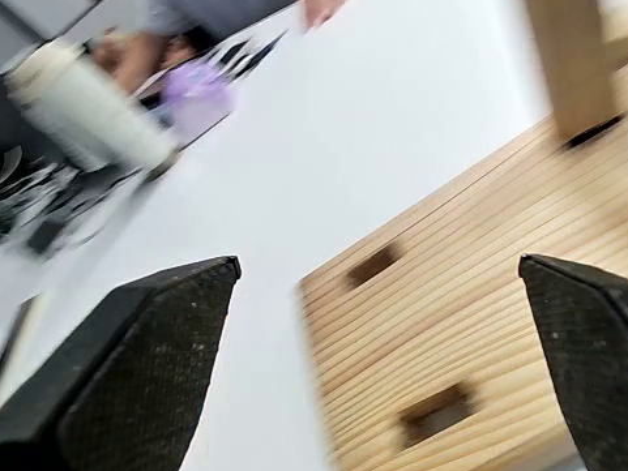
Question: Could you estimate how far the spot at pixel x=513, y=210 is from the camera? Answer in centimeters.
Answer: 18.9 centimeters

Question: What's the 3D distance the spot at pixel x=473, y=355 to the spot at pixel x=165, y=277? Answer in centimeters.
Answer: 13.0 centimeters

Question: What is the distance between the camera and the spot at pixel x=473, y=355? Answer in centimeters.
Answer: 15.9 centimeters

Question: Could you figure out which of the spot at pixel x=396, y=227 and the spot at pixel x=81, y=264 is farther away?
Answer: the spot at pixel x=81, y=264

